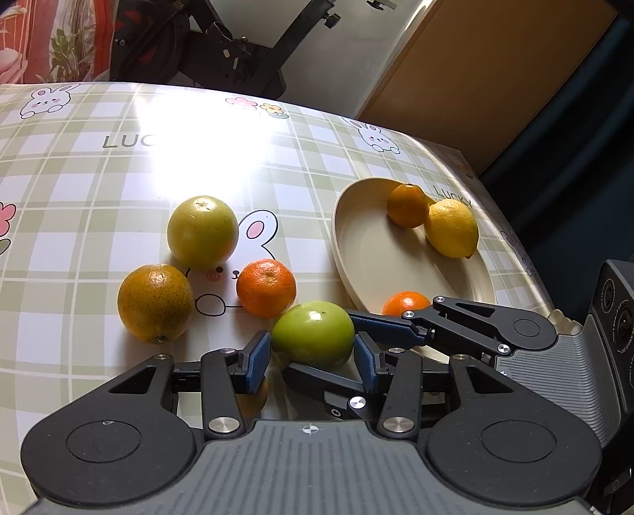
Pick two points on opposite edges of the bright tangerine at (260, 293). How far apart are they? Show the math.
True span ≈ 3.5 cm
Endpoints: (245, 309), (287, 267)
Span in the image = √((287 - 245)² + (309 - 267)²) = 59 px
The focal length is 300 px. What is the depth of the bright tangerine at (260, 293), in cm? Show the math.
Depth = focal length · true span / span in the image = 300 · 3.5 / 59 = 17.8 cm
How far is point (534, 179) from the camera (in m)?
0.473
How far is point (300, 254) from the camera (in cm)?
22.5
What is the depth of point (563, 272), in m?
0.402
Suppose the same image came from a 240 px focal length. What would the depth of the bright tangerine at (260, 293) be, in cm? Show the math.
Depth = focal length · true span / span in the image = 240 · 3.5 / 59 = 14.2 cm
